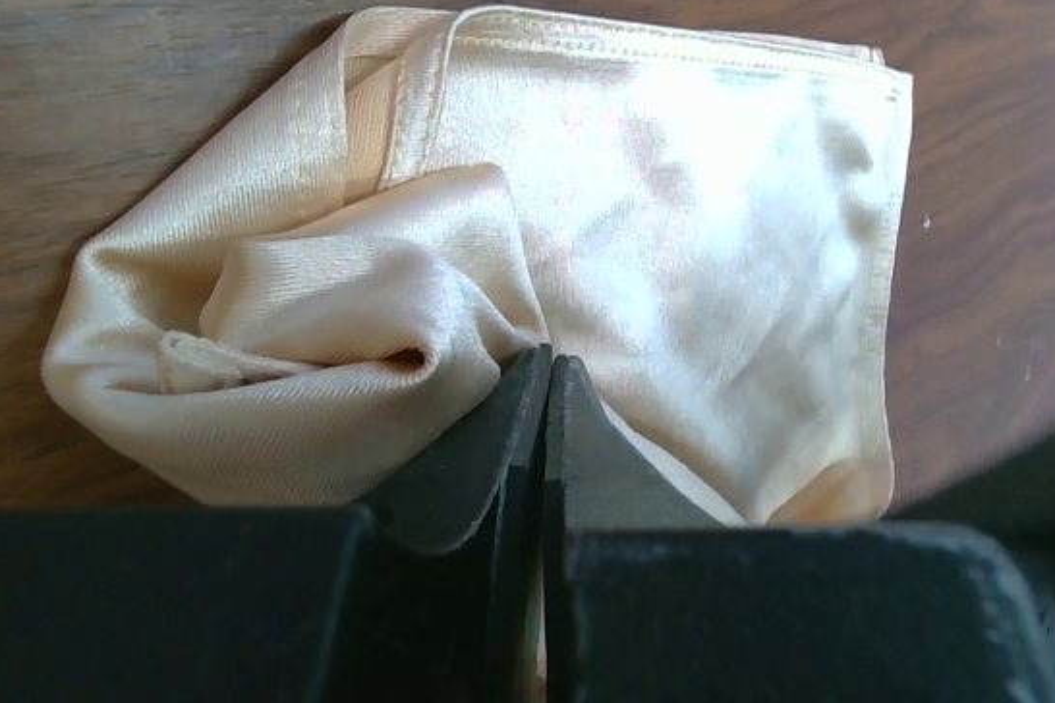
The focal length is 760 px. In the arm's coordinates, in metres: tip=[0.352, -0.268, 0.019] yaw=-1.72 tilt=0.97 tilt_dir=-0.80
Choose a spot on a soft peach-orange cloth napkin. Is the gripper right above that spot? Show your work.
Soft peach-orange cloth napkin: pixel (478, 184)
Where the gripper would land: (521, 361)
Error right in the image ~ -0.015 m
Error up in the image ~ 0.037 m
Image right, in the arm's axes = (cos(yaw), sin(yaw)) = (cos(-1.72), sin(-1.72)) = (-0.149, -0.989)
Image up, in the arm's axes = (-sin(yaw), cos(yaw)) = (0.989, -0.149)
Move = error right * image right + error up * image up = -0.015 * (-0.149, -0.989) + 0.037 * (0.989, -0.149) = (0.039, 0.009) m
Target = tip + move = (0.352, -0.268) + (0.039, 0.009) = (0.391, -0.259) m
Length of the move = sqrt(0.039**2 + 0.009**2) = 0.040 m
Lined up (within 0.02 m)? 0.040 >= 0.02, so no
